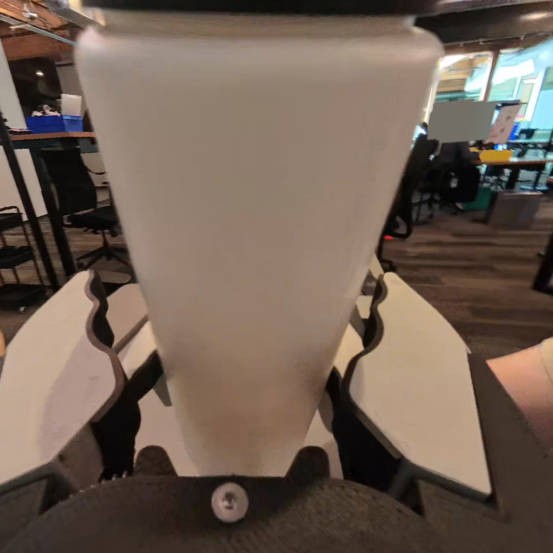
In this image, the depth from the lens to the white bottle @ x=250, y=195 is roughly 0.05m.
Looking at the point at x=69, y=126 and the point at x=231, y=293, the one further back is the point at x=69, y=126.
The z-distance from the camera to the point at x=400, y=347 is 0.09m.
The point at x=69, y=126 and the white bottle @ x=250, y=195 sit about 2.58m from each other.
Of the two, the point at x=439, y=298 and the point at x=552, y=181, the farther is the point at x=552, y=181.
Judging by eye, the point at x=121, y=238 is 3.84m from the camera.
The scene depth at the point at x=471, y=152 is 4.14m.
